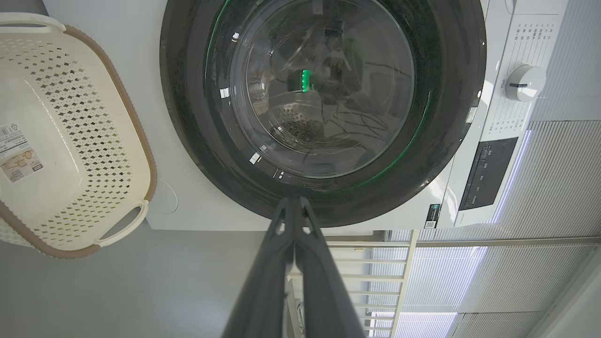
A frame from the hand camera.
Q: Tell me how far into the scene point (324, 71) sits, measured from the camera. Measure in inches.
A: 14.1 inches
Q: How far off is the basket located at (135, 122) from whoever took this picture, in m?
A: 0.385 meters
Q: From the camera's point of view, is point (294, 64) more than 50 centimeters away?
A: No
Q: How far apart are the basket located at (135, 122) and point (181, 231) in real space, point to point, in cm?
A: 42.3 centimeters
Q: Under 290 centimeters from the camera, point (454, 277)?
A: Yes
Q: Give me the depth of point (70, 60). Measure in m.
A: 0.317 meters
